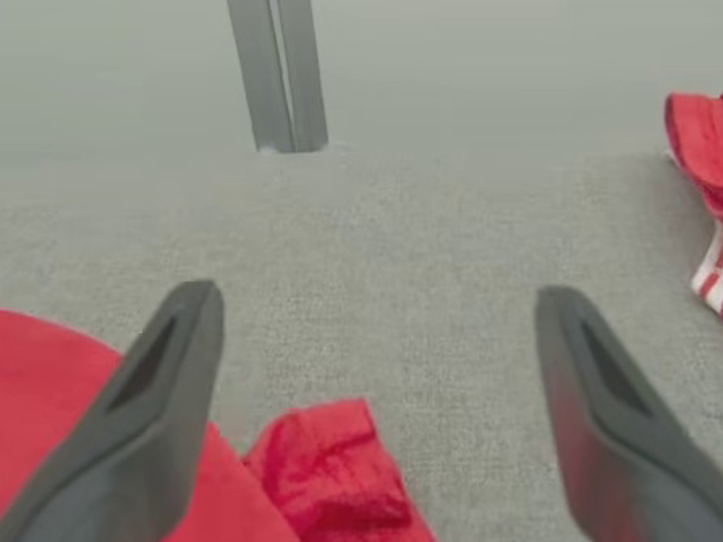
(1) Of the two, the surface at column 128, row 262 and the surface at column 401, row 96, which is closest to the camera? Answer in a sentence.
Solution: The nearer one is the surface at column 128, row 262.
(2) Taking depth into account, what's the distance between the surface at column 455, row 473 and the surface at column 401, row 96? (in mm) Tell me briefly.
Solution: Around 558 mm, point to point.
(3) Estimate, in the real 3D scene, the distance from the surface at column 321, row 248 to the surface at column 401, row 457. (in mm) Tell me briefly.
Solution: Around 132 mm, point to point.
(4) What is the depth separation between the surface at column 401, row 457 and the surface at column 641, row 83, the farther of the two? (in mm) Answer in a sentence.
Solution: My estimate is 474 mm.
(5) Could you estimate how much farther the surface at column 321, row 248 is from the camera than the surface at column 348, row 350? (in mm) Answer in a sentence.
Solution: I'd say 64 mm.
